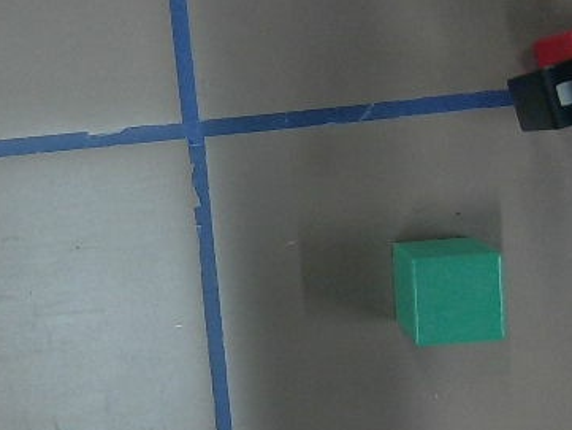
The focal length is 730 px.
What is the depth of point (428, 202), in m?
0.441
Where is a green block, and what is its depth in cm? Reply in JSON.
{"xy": [450, 287], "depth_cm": 39.8}
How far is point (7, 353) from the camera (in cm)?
45.9
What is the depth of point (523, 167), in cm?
43.7
